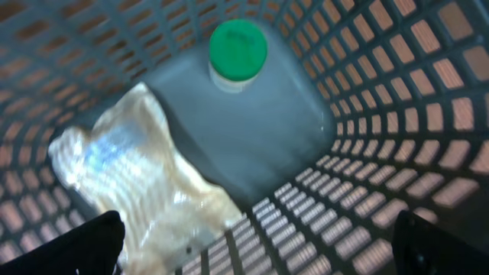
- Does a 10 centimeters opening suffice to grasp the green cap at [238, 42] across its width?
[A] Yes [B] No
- [A] Yes
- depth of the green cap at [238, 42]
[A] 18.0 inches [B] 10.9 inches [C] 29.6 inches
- [B] 10.9 inches
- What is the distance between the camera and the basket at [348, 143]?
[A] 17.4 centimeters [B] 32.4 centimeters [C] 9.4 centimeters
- [B] 32.4 centimeters
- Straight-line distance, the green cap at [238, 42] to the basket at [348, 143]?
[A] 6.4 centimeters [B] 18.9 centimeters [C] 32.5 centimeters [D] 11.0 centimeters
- [B] 18.9 centimeters
